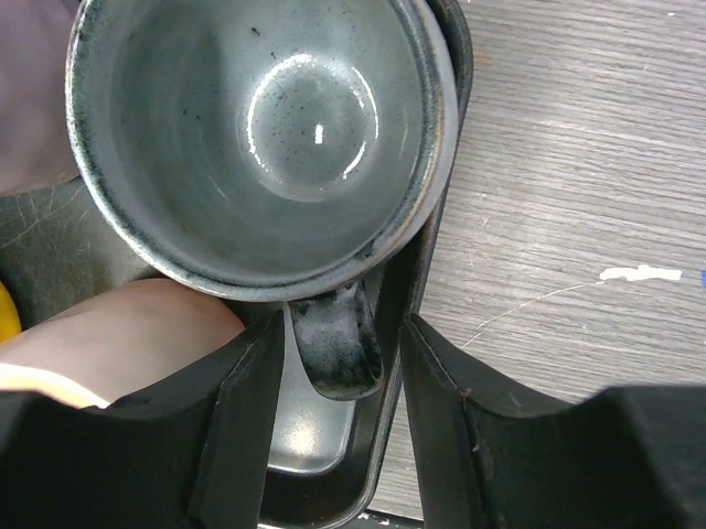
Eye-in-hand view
To bring the tool in line with the tray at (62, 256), nudge it left.
Depth-wise, along the approach, the tray lies in front of the fingers by 5cm.
